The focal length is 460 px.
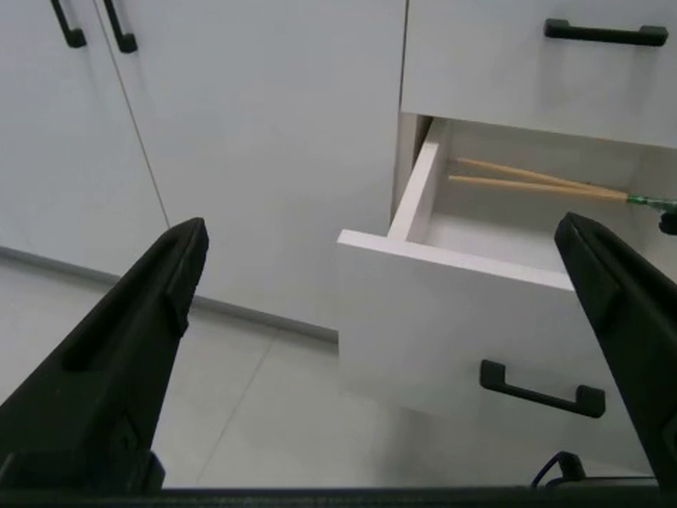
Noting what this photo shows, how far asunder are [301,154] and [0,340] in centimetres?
78.9

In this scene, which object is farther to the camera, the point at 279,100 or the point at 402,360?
the point at 279,100

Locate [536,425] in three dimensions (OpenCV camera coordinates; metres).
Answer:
(0.188, 0.162, 0.422)

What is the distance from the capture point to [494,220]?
64.9 cm

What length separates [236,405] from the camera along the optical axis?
829mm

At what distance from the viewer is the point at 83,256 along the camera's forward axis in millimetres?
916

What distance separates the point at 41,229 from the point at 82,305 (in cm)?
18.9

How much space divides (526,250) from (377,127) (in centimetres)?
25.8

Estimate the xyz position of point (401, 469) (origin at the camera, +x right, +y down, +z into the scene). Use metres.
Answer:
(0.104, 0.355, 0.742)

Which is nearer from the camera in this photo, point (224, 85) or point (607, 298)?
point (607, 298)

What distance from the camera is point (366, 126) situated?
556 mm

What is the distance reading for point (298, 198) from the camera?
25.85 inches

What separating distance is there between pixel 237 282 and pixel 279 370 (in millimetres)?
192

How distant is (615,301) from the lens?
0.102 meters

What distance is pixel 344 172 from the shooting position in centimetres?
60.5

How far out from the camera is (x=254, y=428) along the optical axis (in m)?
0.798

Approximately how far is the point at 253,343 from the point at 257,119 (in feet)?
1.567

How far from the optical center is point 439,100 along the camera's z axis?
1.670 feet

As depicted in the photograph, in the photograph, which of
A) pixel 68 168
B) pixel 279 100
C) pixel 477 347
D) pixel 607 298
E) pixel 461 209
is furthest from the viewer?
pixel 68 168

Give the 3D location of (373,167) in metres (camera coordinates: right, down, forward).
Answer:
(0.045, -0.110, 0.587)

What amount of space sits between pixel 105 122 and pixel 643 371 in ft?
2.467

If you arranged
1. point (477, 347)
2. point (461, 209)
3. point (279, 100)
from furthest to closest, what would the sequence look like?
point (461, 209) → point (279, 100) → point (477, 347)
